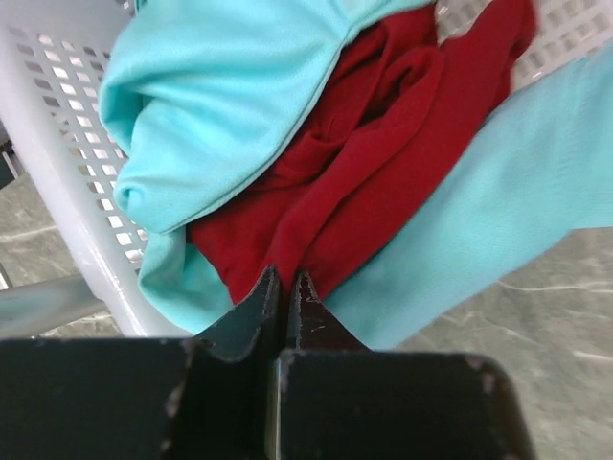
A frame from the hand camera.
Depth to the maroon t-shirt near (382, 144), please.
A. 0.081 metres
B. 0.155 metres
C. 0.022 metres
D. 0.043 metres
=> B. 0.155 metres
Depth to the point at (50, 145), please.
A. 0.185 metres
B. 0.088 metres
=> A. 0.185 metres
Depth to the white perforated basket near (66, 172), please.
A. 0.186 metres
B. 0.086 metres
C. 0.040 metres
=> A. 0.186 metres
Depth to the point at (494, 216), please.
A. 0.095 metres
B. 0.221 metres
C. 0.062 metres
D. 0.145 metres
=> D. 0.145 metres
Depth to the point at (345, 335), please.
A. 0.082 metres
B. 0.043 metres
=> A. 0.082 metres
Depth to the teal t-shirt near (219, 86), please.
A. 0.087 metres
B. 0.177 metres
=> B. 0.177 metres
